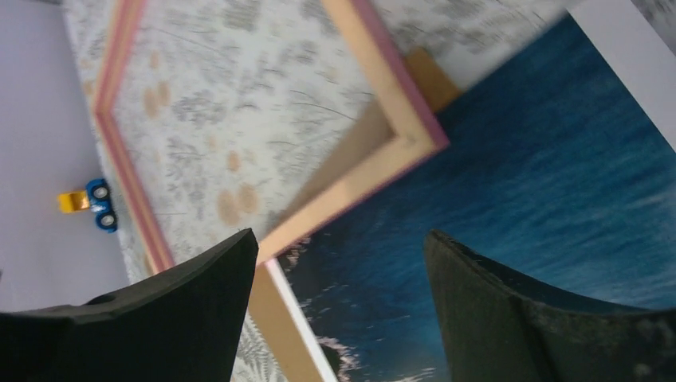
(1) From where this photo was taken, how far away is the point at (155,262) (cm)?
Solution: The point at (155,262) lies at roughly 47.1 centimeters from the camera.
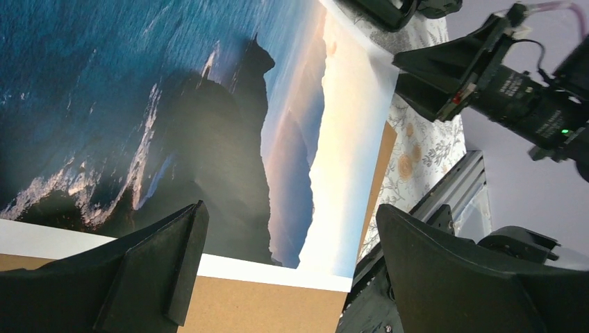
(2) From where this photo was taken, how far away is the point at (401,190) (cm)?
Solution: The point at (401,190) lies at roughly 42.0 centimeters from the camera.
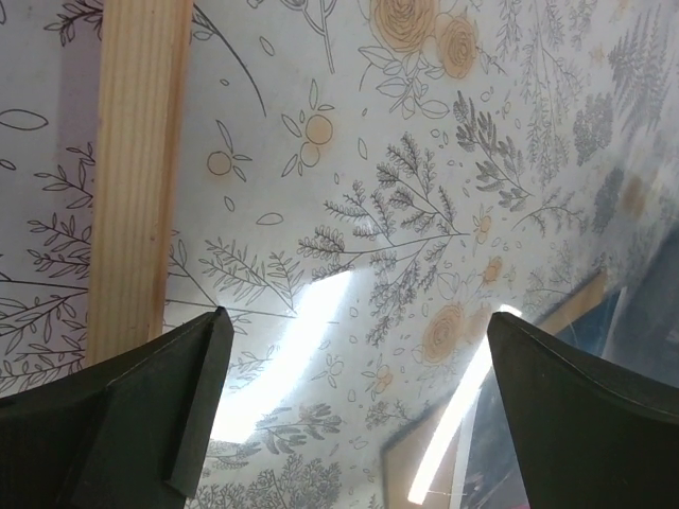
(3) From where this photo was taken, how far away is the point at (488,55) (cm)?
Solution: The point at (488,55) lies at roughly 22.7 centimeters from the camera.
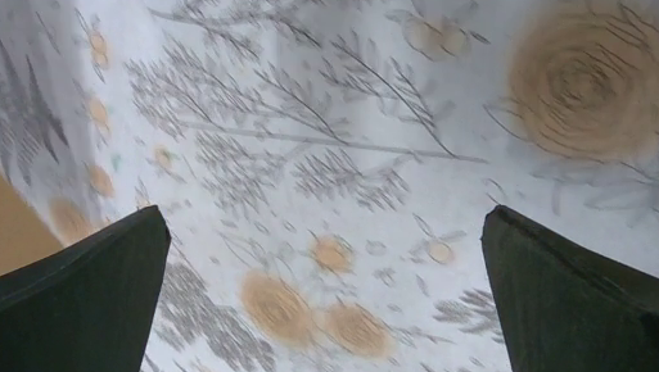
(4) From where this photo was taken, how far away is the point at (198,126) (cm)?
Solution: The point at (198,126) lies at roughly 22.9 centimeters from the camera.
